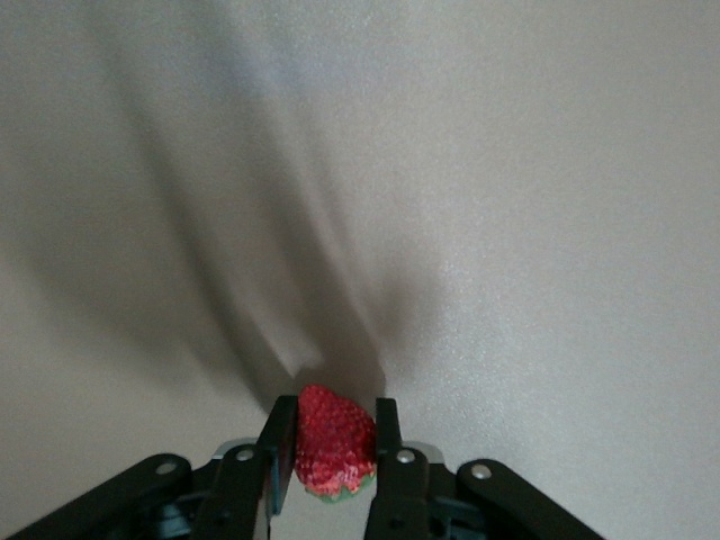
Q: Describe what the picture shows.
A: A black two-fingered gripper holds a red strawberry with a bit of green at its base in front of a plain light grey surface marked by soft shadows.
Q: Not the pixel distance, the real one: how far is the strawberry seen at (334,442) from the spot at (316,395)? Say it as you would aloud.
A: two centimetres
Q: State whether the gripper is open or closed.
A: partly open, closed around an object
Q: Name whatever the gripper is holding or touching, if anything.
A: a red strawberry
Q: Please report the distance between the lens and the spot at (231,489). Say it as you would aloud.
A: ten centimetres
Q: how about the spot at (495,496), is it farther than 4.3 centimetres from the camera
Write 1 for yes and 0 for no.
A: 1
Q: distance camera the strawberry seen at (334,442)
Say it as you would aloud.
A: fourteen centimetres
